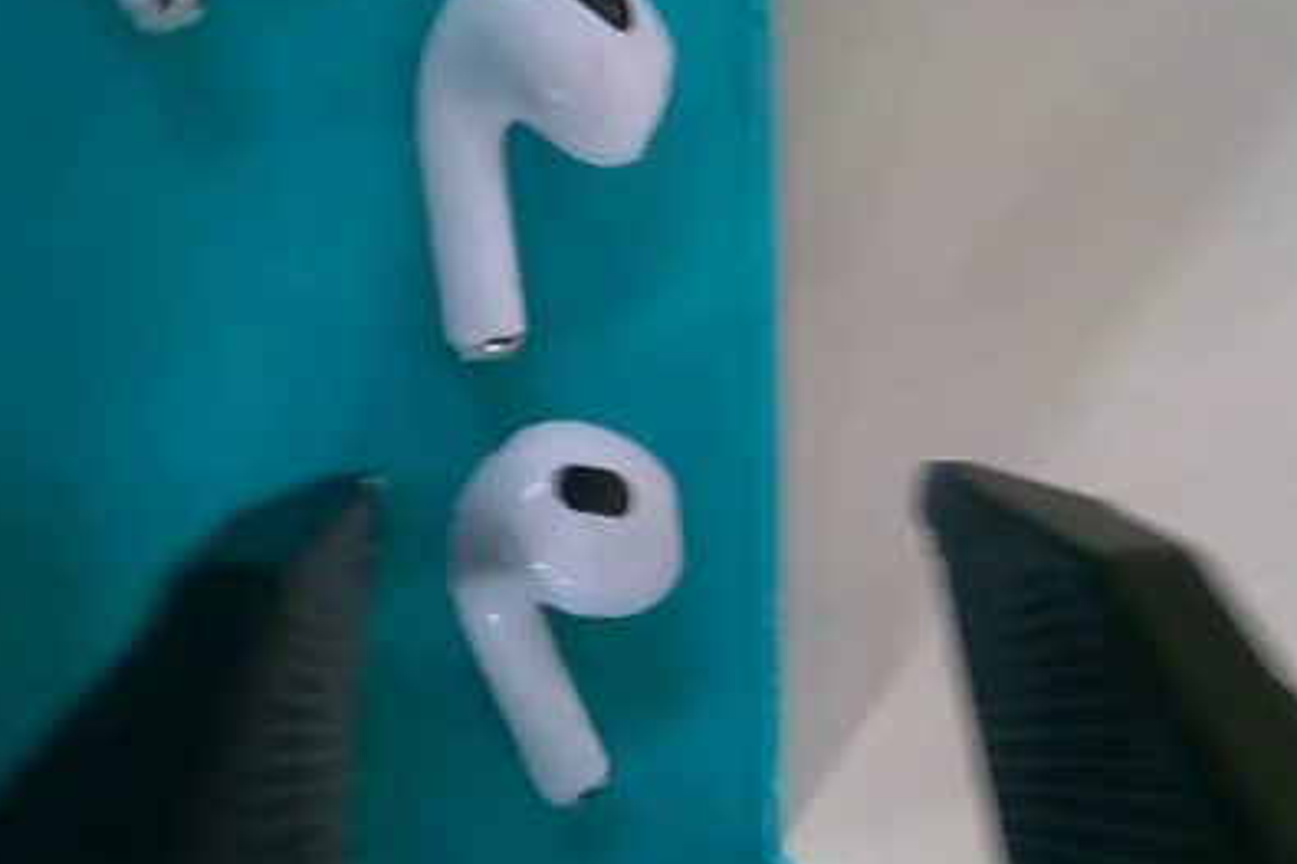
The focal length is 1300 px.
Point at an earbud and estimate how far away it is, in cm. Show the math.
Pixel: (556, 553)
Endpoints: (504, 713), (609, 430)
Size in the image = sqrt((609 - 504)**2 + (713 - 430)**2) = 302 px
Physical size ~ 2.9 cm
Distance = focal length * physical size / size in the image = 1300 * 2.9 / 302 = 12.5 cm
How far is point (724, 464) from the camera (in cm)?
12.7
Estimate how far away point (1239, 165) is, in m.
0.133
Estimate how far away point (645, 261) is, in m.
0.122
